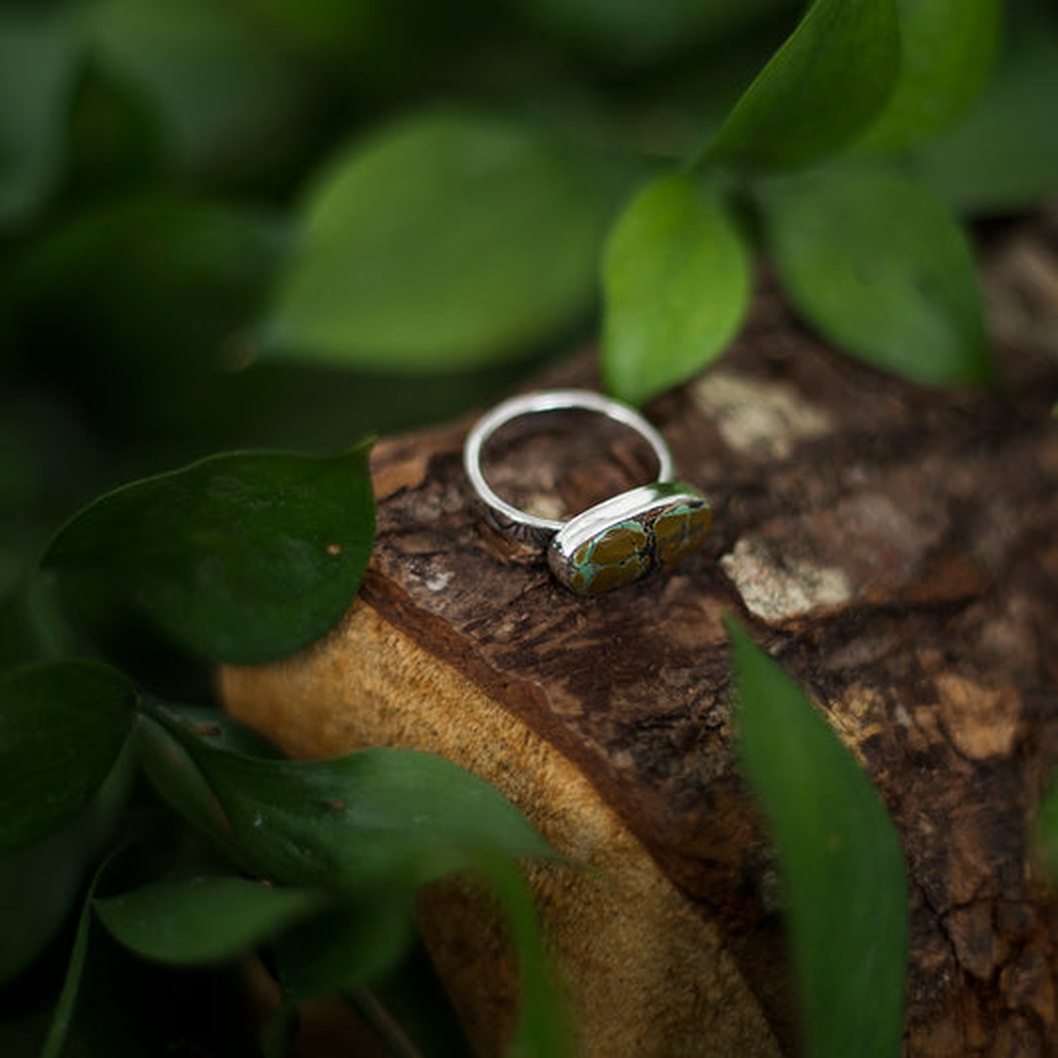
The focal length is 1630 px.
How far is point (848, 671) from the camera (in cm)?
16.3
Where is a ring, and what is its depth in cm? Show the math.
Position in the image: (608, 523)
Edges: (471, 429), (687, 554)
Apparent size = sqrt((687 - 471)^2 + (554 - 429)^2) = 250 px
Physical size ≈ 2.5 cm
Depth = focal length * physical size / apparent size = 1630 * 2.5 / 250 = 16.3 cm
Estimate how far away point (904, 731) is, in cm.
16.1
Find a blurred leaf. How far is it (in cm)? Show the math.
Position in the image: (360, 816)
Edges: (217, 796), (550, 848)
Apparent size = sqrt((550 - 217)^2 + (848 - 796)^2) = 337 px
Physical size ≈ 3.0 cm
Depth = focal length * physical size / apparent size = 1630 * 3.0 / 337 = 14.5 cm
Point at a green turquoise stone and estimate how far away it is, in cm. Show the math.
Position in the image: (630, 538)
Edges: (554, 570), (707, 507)
Apparent size = sqrt((707 - 554)^2 + (570 - 507)^2) = 165 px
Physical size ≈ 1.6 cm
Depth = focal length * physical size / apparent size = 1630 * 1.6 / 165 = 15.8 cm
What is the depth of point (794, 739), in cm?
13.1
